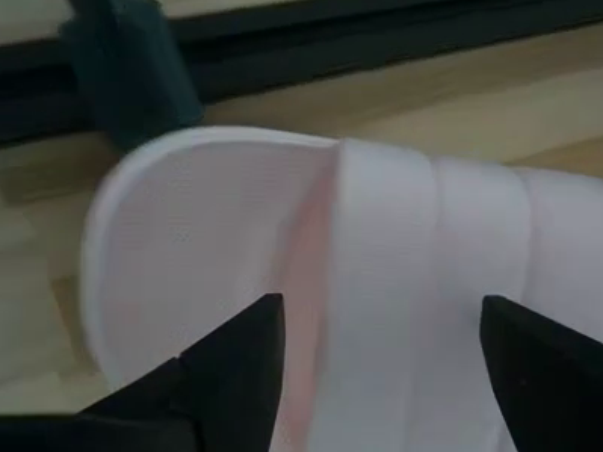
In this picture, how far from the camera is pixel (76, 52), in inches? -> From the viewpoint of this photo, pixel (76, 52) is 5 inches away.
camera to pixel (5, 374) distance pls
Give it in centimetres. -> The camera sees pixel (5, 374) at a depth of 14 centimetres.
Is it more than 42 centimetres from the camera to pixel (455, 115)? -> No.
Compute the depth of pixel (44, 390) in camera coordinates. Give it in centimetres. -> Pixel (44, 390) lies at roughly 14 centimetres from the camera.
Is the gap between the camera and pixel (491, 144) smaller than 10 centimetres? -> No.
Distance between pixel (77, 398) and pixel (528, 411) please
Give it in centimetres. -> The distance of pixel (77, 398) from pixel (528, 411) is about 12 centimetres.
